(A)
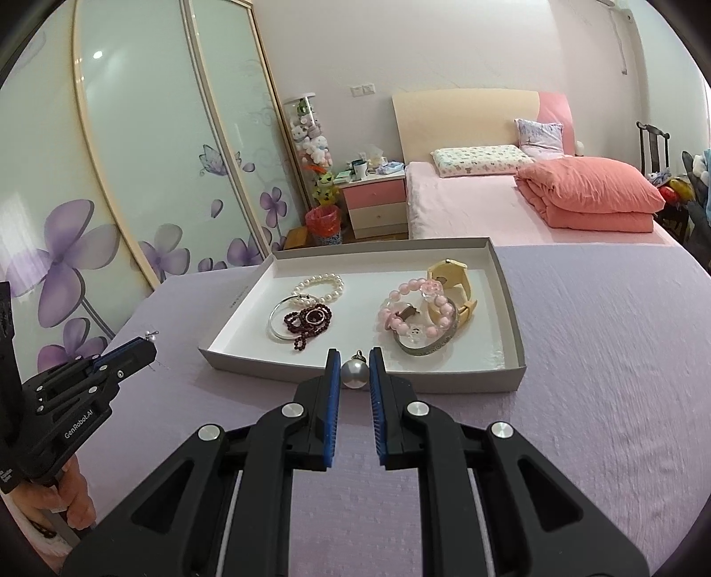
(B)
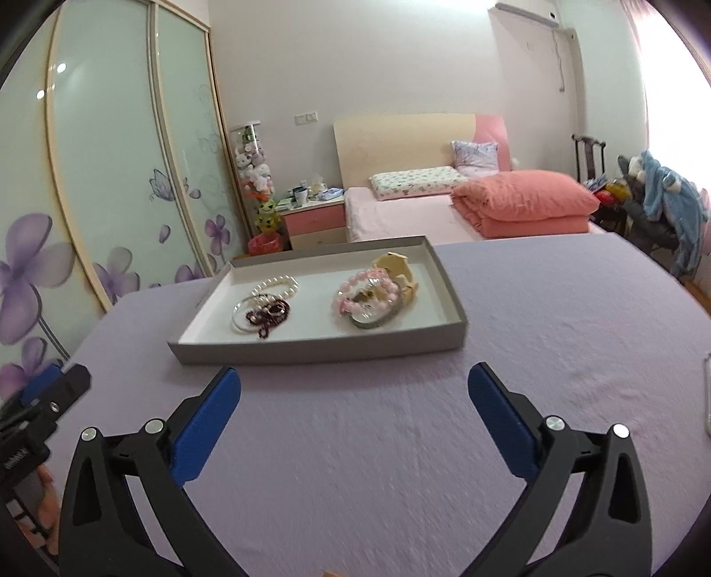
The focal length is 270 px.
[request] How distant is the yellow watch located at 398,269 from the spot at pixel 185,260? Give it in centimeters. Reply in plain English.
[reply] The spot at pixel 185,260 and the yellow watch located at 398,269 are 138.8 centimetres apart.
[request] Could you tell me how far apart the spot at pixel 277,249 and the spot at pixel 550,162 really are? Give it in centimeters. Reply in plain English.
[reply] The distance from the spot at pixel 277,249 to the spot at pixel 550,162 is 269.7 centimetres.
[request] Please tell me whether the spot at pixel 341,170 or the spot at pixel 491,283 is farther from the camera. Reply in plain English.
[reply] Of the spot at pixel 341,170 and the spot at pixel 491,283, the camera is farther from the spot at pixel 341,170.
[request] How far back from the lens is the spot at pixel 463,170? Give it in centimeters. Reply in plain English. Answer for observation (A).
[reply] As far as I can tell, the spot at pixel 463,170 is 147.7 centimetres from the camera.
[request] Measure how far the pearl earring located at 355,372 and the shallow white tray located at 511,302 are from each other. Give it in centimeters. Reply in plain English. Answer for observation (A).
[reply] The segment joining the pearl earring located at 355,372 and the shallow white tray located at 511,302 has a length of 18.1 centimetres.
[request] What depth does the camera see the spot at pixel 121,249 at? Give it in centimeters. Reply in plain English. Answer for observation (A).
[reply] Looking through the camera, the spot at pixel 121,249 is about 66.8 centimetres away.
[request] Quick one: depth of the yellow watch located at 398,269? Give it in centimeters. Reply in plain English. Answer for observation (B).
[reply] The yellow watch located at 398,269 appears at a camera distance of 35.6 centimetres.
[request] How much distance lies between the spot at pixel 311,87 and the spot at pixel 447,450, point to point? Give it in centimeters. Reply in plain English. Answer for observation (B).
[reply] The distance of the spot at pixel 311,87 from the spot at pixel 447,450 is about 230.6 centimetres.
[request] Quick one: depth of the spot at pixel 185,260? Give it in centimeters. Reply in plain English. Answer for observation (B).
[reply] The camera depth at the spot at pixel 185,260 is 131.2 centimetres.
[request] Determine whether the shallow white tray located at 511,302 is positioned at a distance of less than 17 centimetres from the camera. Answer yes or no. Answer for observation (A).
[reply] no
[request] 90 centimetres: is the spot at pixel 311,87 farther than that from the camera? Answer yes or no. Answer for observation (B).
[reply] yes
